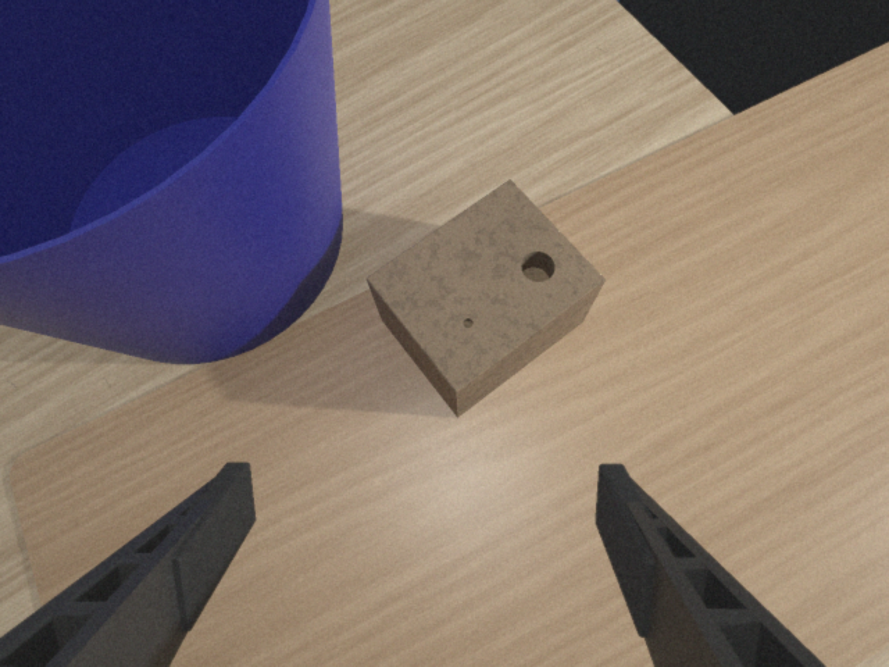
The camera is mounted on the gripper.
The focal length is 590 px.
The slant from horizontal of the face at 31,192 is 81°.
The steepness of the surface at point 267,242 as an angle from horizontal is 81°.
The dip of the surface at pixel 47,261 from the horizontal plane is 81°.
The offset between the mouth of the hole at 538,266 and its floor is 1.6 cm.
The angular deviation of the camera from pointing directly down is 19°.
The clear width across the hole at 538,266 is 1.5 cm.
